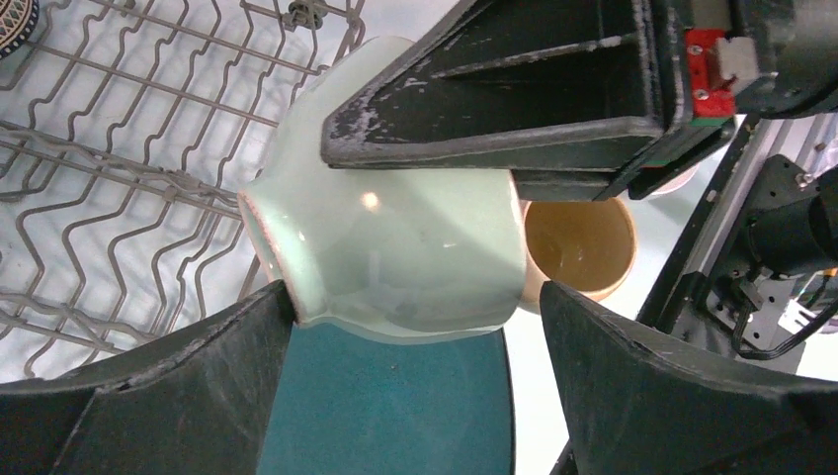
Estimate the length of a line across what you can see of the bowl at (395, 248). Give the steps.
Actual size: about 9.6 cm
Edge pixels: (293, 105), (472, 335)
Apparent size = sqrt((472 - 293)^2 + (335 - 105)^2) = 291 px
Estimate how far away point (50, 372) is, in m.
0.286
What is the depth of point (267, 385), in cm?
12.0
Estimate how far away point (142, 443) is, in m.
0.068
